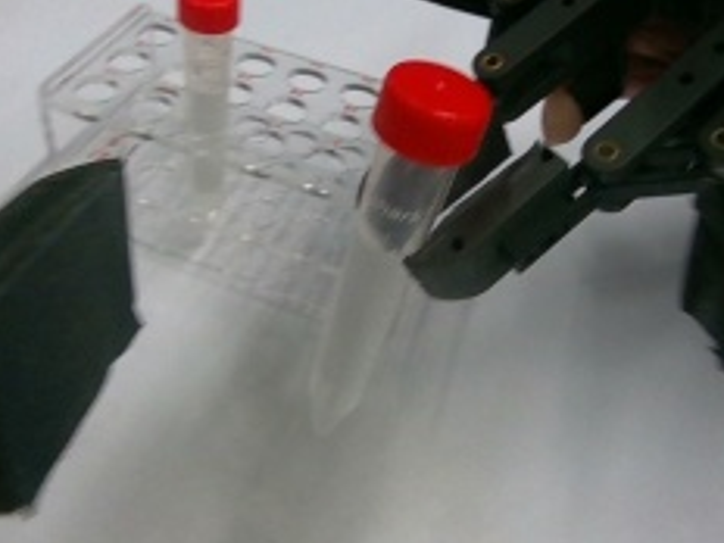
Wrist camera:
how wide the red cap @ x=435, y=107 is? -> ~2.0 centimeters.
